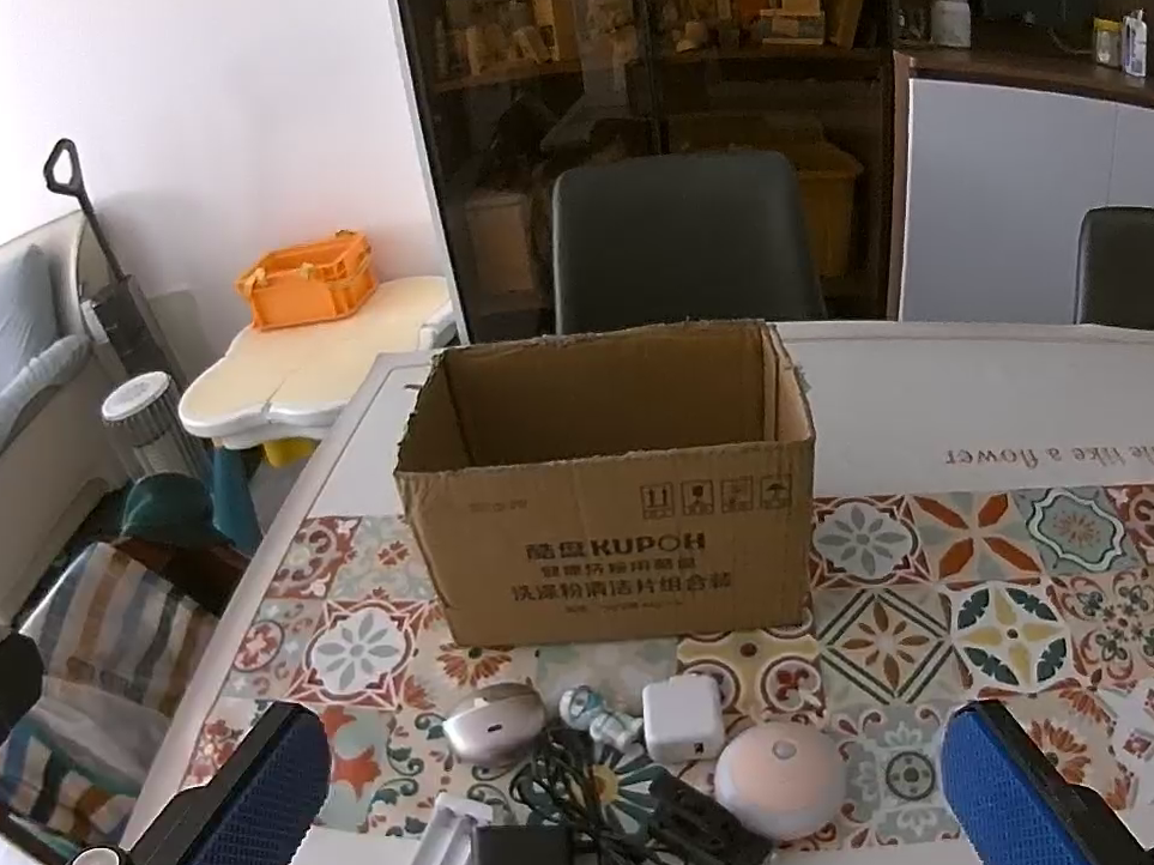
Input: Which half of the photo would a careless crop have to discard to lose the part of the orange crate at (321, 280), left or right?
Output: Left
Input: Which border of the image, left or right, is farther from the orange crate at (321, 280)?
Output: Right
